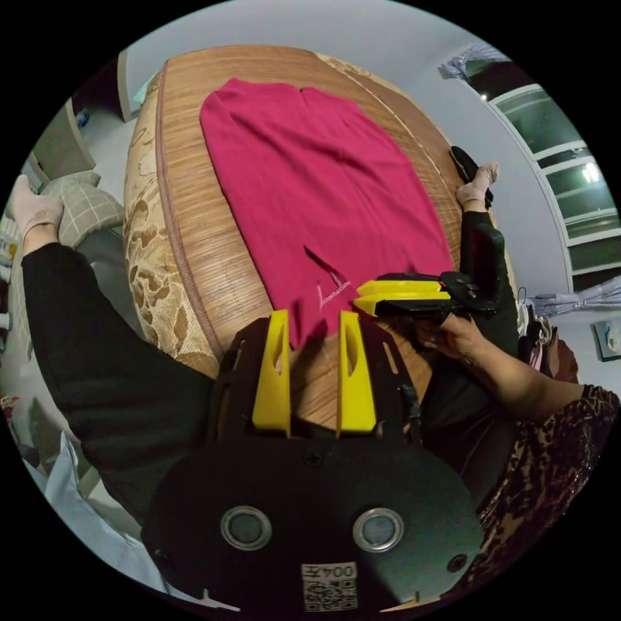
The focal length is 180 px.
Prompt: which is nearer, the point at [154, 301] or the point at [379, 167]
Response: the point at [154, 301]

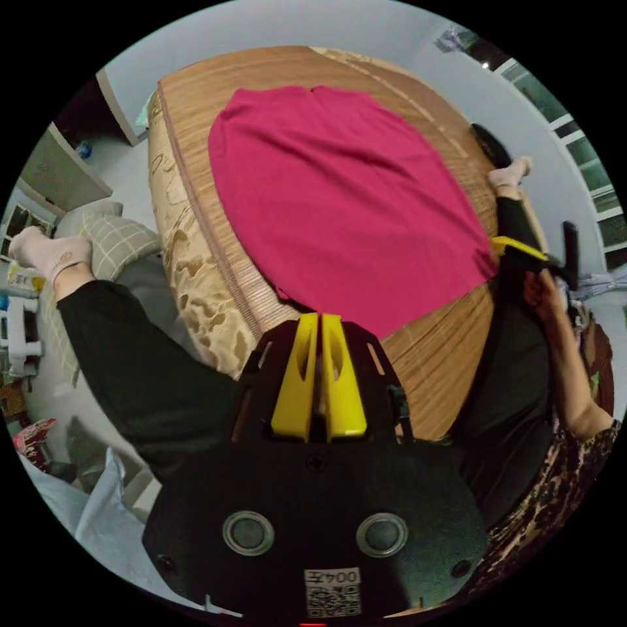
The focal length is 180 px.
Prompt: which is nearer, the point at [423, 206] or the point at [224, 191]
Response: the point at [224, 191]

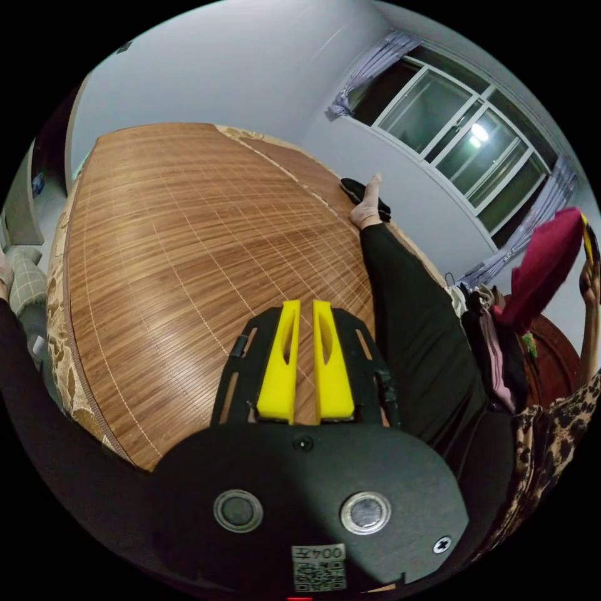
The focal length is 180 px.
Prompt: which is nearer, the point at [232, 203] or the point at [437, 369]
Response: the point at [437, 369]

